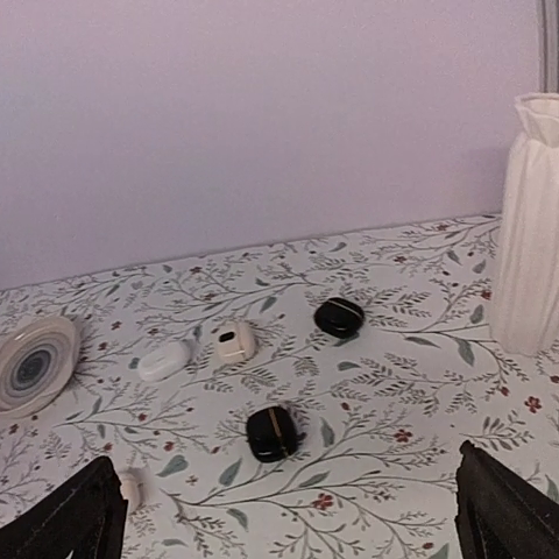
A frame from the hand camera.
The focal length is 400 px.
What's the approach distance from the fingertips to the charging case near (161,363)?
a: 14.2 cm b: 28.7 cm
b
Align with the charging case near (161,363): left or right?
a: right b: left
b
